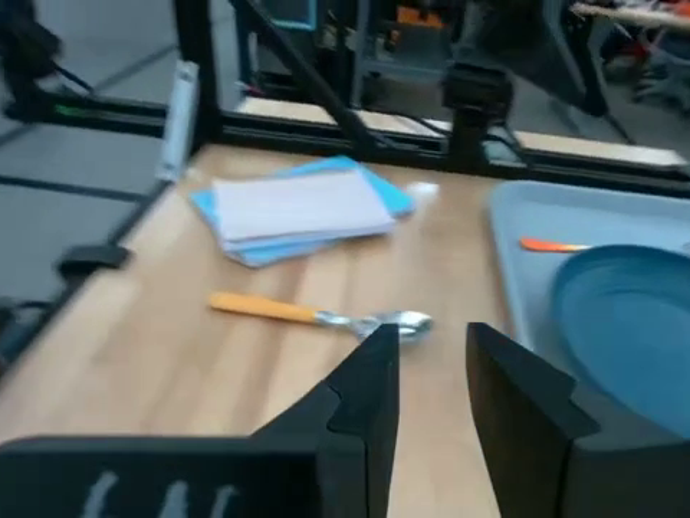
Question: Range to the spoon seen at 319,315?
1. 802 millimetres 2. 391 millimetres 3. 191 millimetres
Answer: 2.

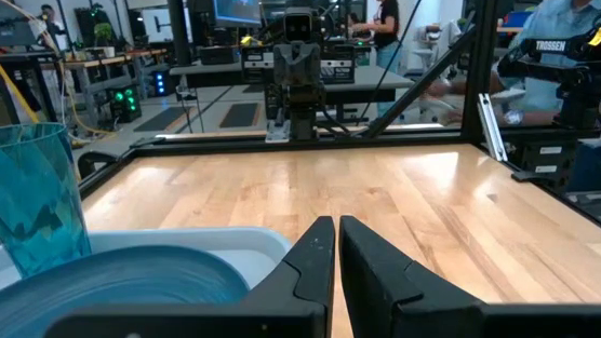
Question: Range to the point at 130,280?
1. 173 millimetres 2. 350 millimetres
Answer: 2.

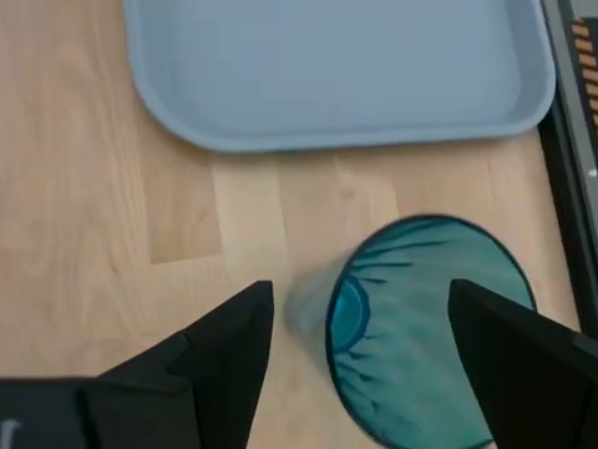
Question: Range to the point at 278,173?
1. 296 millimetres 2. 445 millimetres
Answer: 1.

